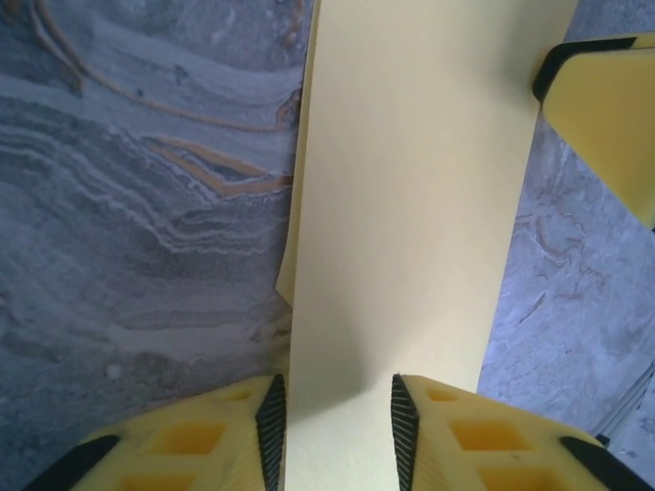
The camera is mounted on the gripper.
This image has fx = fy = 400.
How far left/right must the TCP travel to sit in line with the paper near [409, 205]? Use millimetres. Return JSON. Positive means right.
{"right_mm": 19}
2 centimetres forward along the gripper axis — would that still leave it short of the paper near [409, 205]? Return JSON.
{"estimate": true}
